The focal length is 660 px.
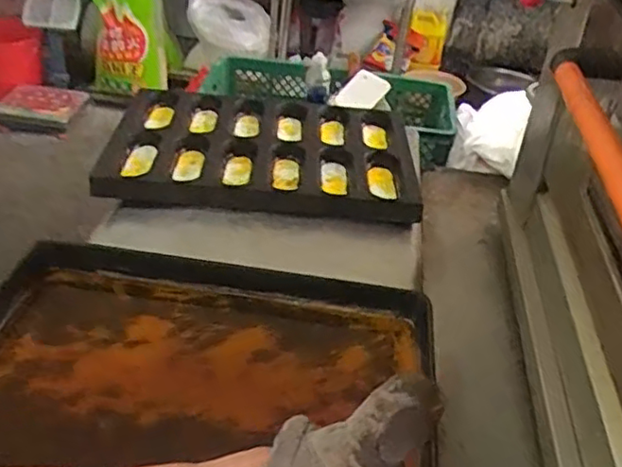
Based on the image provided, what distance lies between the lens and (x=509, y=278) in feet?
4.00

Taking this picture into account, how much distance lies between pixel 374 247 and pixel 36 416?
0.61 m

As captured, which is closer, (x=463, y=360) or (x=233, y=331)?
(x=233, y=331)

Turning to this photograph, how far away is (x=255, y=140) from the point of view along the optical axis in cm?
136.0

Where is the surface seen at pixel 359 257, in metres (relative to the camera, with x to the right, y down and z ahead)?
(0.086, 0.042, 1.156)

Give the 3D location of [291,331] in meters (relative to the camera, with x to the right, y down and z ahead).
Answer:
(-0.029, 0.145, 0.974)

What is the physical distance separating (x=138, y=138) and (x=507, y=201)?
0.74 metres

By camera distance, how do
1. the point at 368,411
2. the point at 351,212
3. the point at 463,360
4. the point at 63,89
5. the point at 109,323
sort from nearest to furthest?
the point at 368,411 < the point at 109,323 < the point at 463,360 < the point at 351,212 < the point at 63,89

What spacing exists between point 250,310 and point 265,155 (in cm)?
42.8

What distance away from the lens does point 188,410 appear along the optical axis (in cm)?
81.9

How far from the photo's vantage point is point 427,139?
1658 millimetres

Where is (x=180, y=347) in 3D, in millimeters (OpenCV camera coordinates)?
(-180, 157, 905)

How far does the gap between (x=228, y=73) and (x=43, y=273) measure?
37.08 inches

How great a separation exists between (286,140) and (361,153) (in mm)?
174

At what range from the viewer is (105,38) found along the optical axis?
248.3cm

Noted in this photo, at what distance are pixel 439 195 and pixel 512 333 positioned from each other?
1.216 ft

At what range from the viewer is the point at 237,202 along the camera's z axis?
1.20 m

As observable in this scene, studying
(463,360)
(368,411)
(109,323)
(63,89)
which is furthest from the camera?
(63,89)

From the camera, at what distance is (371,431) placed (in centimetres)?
41.0

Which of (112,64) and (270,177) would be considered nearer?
(270,177)

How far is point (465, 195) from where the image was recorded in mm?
1419

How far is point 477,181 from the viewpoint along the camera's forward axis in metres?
1.46

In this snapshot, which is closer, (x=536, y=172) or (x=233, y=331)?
(x=233, y=331)
